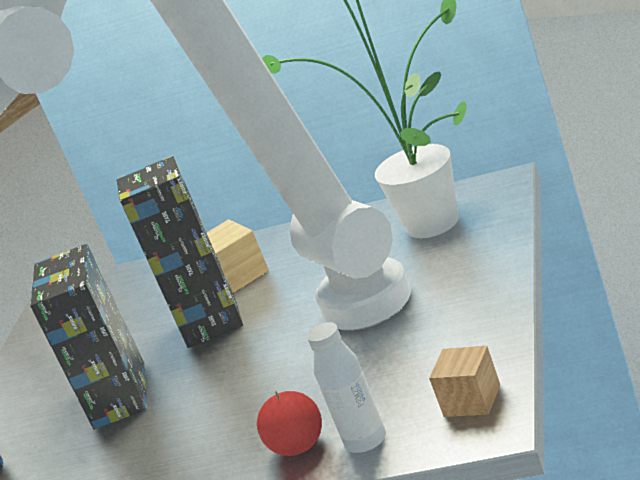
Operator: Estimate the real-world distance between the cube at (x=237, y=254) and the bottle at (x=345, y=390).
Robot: 44 centimetres
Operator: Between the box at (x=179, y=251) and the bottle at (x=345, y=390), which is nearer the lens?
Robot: the bottle
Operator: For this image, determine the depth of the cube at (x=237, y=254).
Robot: 172 centimetres
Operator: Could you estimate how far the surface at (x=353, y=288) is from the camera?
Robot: 155 centimetres
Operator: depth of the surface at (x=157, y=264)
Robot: 160 centimetres
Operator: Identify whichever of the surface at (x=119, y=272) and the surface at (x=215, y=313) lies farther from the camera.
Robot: the surface at (x=119, y=272)
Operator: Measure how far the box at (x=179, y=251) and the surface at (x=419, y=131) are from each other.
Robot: 30 centimetres
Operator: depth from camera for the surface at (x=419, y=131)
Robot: 158 centimetres
